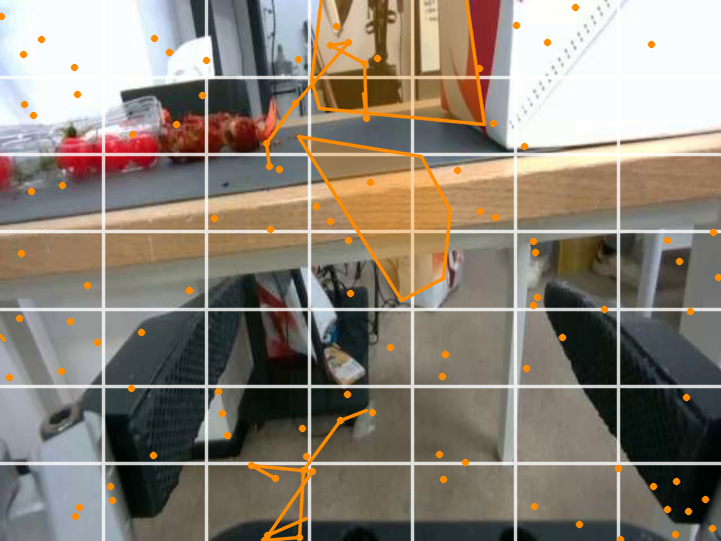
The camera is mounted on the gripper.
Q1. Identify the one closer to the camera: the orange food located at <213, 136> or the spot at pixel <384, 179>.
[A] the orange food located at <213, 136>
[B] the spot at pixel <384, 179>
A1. [B]

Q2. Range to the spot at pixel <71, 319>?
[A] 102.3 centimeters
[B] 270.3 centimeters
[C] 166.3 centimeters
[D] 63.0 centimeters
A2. [A]

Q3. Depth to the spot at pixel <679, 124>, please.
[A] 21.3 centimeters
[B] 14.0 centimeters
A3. [A]

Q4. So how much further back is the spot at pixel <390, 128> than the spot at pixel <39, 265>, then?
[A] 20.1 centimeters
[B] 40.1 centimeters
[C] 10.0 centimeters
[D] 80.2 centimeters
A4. [A]

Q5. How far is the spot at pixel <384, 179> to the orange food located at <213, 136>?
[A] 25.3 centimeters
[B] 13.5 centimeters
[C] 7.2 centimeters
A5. [A]

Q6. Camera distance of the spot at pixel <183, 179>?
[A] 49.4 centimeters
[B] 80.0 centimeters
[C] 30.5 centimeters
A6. [C]

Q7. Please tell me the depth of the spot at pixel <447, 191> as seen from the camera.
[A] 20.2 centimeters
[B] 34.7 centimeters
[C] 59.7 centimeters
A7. [A]

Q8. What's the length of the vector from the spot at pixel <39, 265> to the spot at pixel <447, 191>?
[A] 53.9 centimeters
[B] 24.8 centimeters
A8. [B]

